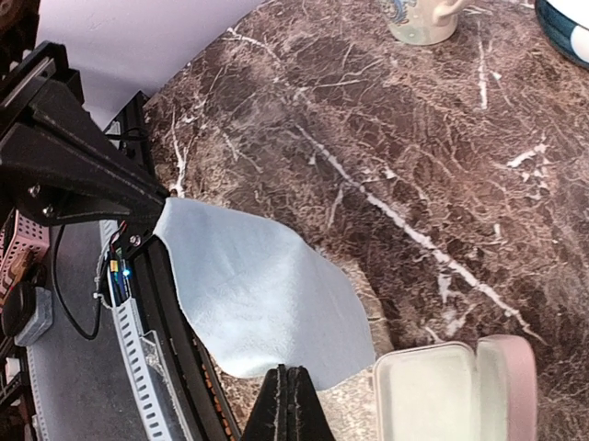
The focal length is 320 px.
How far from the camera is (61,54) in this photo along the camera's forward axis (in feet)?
0.394

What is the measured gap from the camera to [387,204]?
233 millimetres

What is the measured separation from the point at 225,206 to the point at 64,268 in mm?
355

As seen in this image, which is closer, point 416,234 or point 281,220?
point 416,234

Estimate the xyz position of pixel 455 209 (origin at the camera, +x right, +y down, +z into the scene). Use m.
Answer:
(0.123, -0.008, 0.207)

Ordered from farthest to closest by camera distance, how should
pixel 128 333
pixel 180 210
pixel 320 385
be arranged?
1. pixel 128 333
2. pixel 180 210
3. pixel 320 385

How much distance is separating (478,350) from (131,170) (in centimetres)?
22.4

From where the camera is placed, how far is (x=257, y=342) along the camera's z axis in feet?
0.336

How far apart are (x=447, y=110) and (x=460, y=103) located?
0.047 ft

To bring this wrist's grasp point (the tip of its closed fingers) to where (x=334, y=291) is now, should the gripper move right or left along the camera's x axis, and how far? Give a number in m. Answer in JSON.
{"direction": "right", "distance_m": 0.025}

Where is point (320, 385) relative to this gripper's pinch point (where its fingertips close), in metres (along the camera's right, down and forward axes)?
(0.012, 0.006, 0.007)

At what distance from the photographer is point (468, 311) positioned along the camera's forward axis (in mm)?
183

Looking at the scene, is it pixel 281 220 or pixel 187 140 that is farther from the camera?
pixel 187 140

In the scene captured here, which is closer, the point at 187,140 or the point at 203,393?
the point at 203,393

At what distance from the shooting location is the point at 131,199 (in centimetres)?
12.2

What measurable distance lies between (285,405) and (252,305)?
4.6 cm

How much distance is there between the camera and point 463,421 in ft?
0.518

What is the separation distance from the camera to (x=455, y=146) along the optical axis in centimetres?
21.9

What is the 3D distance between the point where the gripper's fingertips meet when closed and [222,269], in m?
0.051

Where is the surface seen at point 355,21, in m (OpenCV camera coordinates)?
(0.080, -0.230, 0.307)

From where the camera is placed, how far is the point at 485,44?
0.741ft

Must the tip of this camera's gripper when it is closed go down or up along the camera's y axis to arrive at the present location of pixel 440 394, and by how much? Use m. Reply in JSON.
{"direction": "down", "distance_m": 0.064}

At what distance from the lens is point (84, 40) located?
1.237 ft

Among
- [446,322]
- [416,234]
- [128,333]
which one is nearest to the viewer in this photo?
[446,322]

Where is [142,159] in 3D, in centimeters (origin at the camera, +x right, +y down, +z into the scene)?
(-19.6, -8.4, 39.5)

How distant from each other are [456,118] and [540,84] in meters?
0.092

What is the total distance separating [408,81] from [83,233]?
19.56 inches
